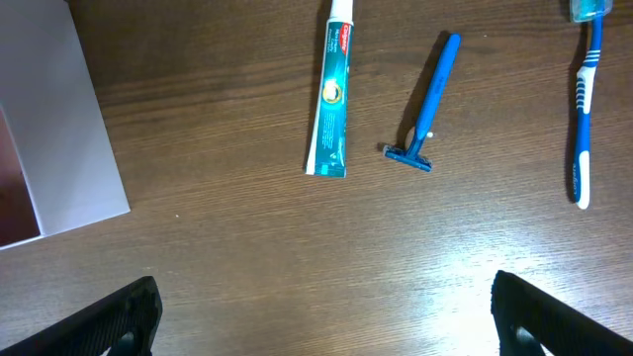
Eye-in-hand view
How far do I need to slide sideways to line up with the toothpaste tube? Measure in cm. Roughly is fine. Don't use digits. Right one centimetre
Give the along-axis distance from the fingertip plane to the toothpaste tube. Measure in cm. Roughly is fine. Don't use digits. Eighteen centimetres
